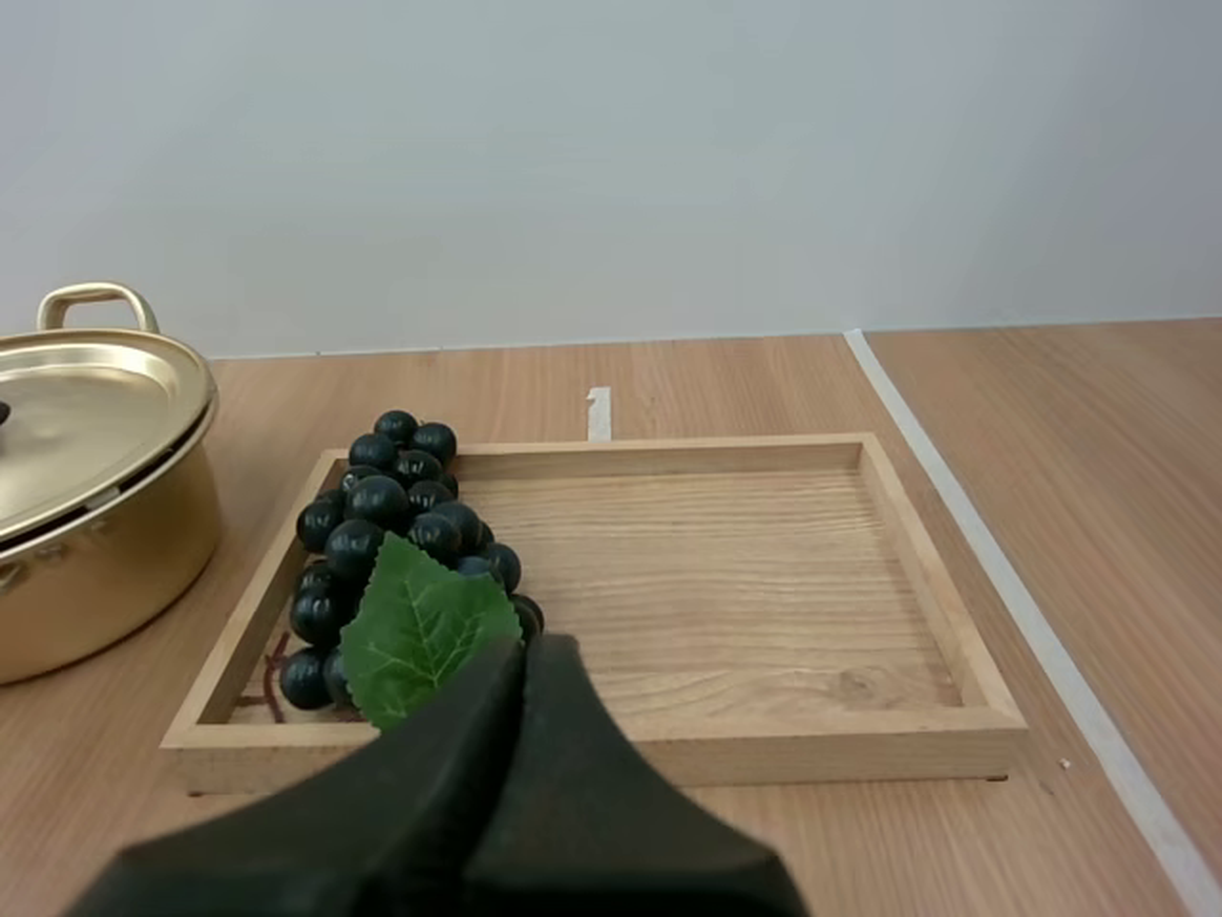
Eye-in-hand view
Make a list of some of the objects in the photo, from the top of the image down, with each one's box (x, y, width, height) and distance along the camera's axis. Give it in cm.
1. gold metal pot: [0, 283, 220, 401]; 24.9 cm
2. black grape bunch: [279, 409, 265, 302]; 30.3 cm
3. wooden tray: [162, 434, 863, 359]; 28.1 cm

